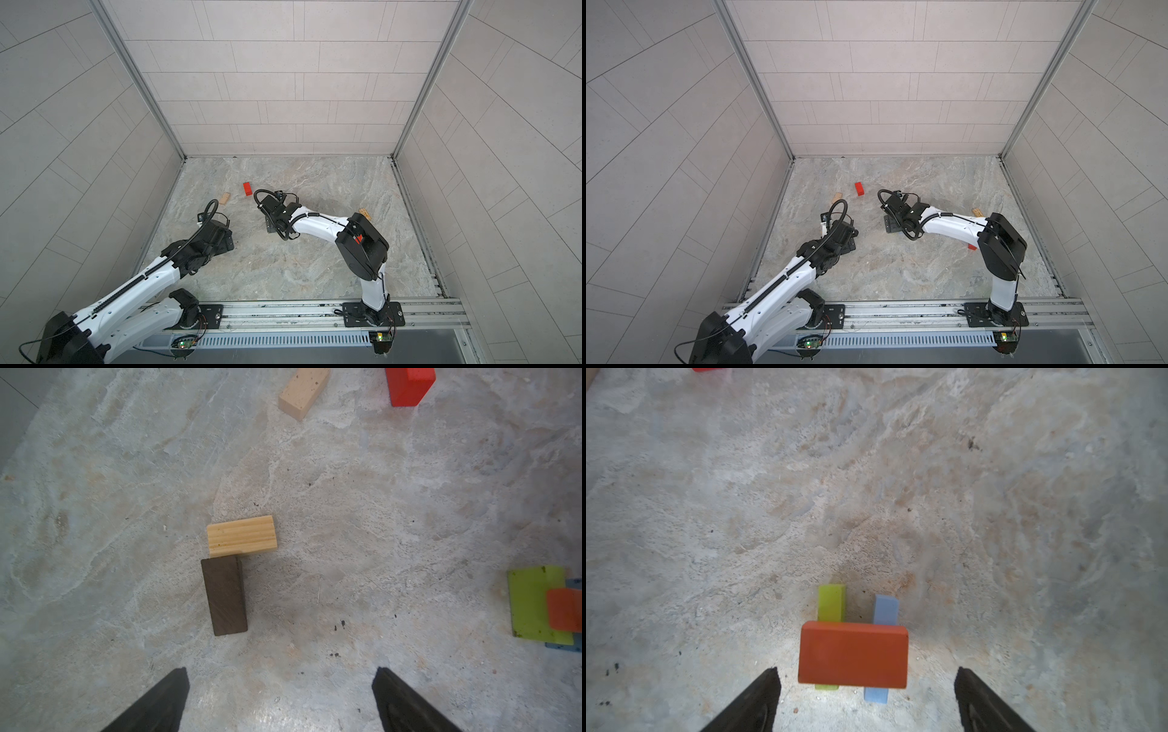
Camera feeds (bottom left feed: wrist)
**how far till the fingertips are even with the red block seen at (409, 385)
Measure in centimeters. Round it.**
About 20 cm

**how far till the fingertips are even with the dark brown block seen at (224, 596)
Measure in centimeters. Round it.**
About 8 cm

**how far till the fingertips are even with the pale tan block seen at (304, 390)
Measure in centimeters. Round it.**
About 20 cm

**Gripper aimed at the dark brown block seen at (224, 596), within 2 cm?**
No

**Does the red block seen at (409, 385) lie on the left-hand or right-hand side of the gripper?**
Right

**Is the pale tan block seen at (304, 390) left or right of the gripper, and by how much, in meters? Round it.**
Right 0.03 m

